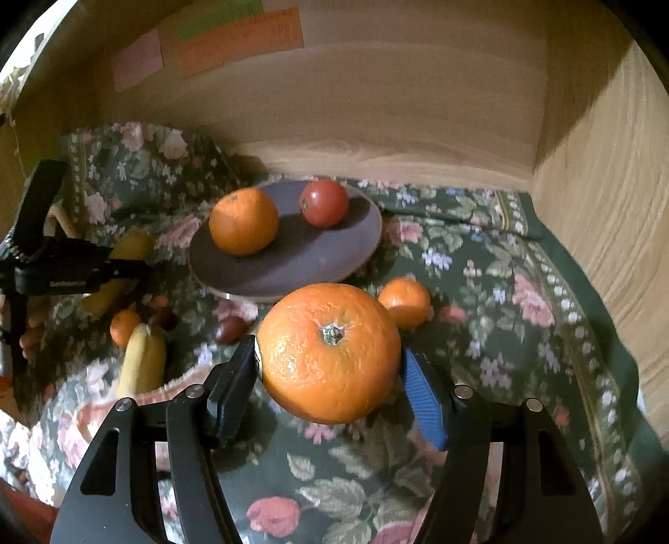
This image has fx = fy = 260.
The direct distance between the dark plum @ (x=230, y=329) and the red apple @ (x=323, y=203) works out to 13.8 centimeters.
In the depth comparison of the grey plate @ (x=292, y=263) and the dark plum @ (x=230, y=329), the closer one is the dark plum.
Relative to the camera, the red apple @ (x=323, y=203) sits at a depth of 23.3 centimeters.
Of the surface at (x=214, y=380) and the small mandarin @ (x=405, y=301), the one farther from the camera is the small mandarin @ (x=405, y=301).
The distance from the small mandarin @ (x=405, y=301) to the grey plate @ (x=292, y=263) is 10.7 centimeters.
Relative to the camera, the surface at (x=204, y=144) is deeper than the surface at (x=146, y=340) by 16.0 centimeters.
